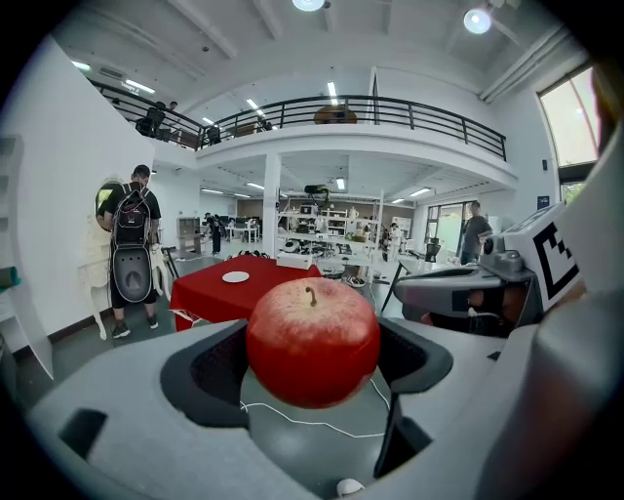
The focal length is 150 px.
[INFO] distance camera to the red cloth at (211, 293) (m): 0.61
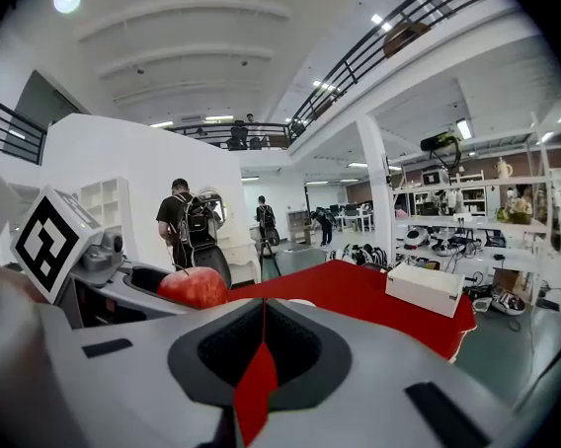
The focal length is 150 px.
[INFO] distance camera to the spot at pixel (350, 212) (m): 5.70
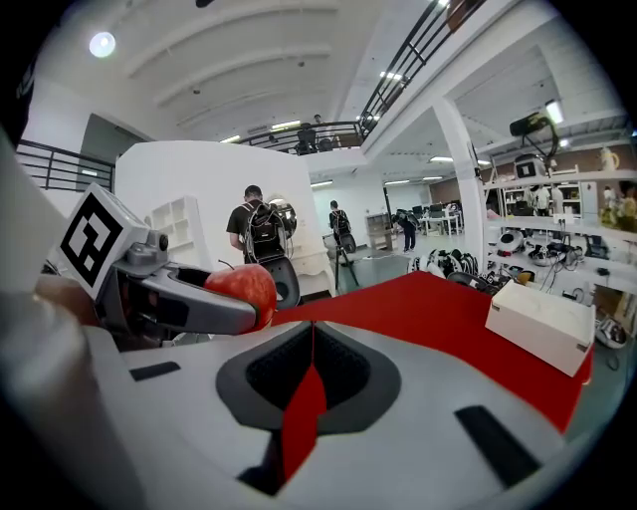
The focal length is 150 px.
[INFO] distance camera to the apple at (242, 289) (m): 0.13
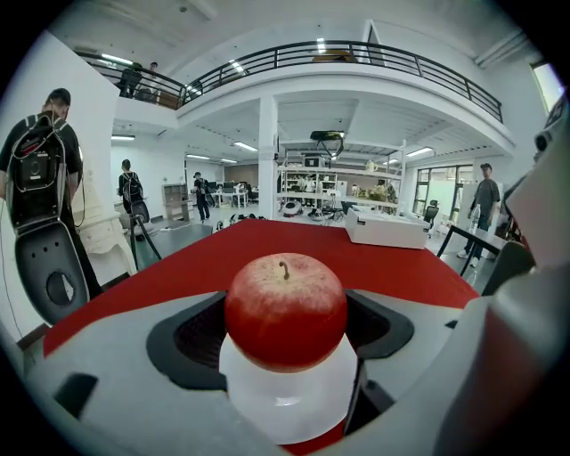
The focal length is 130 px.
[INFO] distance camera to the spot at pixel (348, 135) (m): 3.35
